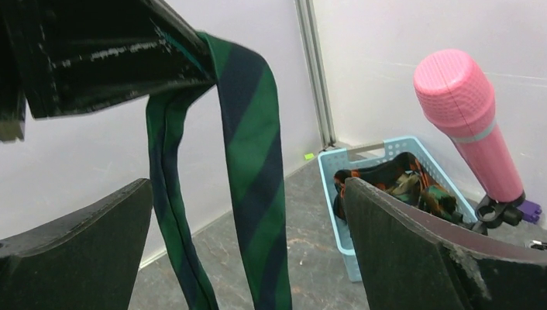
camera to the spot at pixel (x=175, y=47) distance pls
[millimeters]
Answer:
147 mm.
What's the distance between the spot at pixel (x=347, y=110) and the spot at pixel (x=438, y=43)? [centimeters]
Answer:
About 30.4 cm apart.
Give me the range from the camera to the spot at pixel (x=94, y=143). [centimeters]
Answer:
63.8 cm.
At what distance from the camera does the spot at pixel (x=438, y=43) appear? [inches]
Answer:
Maybe 23.6 in.
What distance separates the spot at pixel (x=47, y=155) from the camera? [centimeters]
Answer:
I'd estimate 59.8 cm.
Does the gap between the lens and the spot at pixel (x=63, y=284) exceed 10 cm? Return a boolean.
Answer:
False
